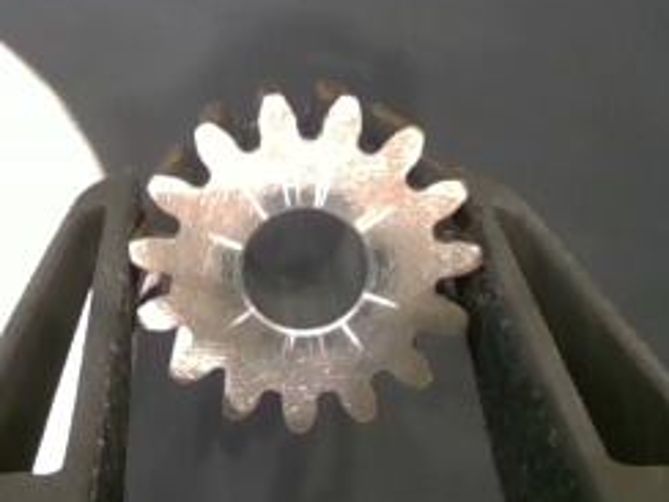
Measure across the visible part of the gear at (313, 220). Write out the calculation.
Real span: about 3.6 cm
Edges: (271, 391), (345, 96)
Apparent span = sqrt((345 - 271)^2 + (391 - 96)^2) = 304 px
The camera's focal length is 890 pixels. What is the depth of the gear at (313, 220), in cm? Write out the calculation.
Distance from the camera = focal length * real span / apparent span = 890 * 3.6 / 304 = 10.5 cm
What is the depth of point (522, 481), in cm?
9.1
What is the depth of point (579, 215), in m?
0.18
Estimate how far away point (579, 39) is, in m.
0.17
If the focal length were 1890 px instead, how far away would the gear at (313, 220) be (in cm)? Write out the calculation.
Distance from the camera = focal length * real span / apparent span = 1890 * 3.6 / 304 = 22.4 cm
